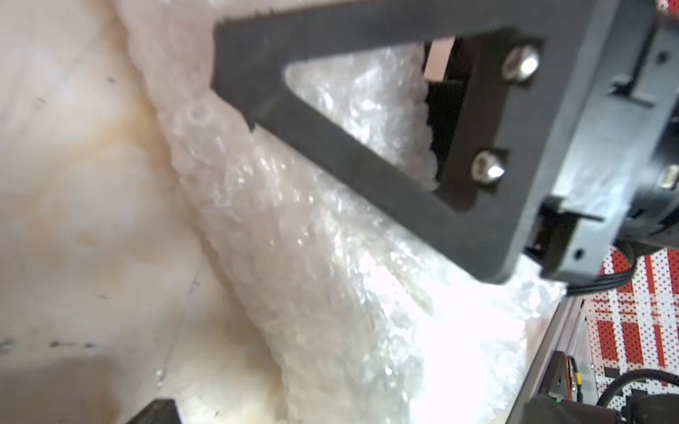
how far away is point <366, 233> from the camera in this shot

About 10.3 cm.

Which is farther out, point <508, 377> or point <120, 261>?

Point <508, 377>.

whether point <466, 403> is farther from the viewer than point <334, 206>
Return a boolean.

True

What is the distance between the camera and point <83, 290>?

About 9.7 cm.

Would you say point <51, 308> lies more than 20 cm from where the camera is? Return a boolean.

False

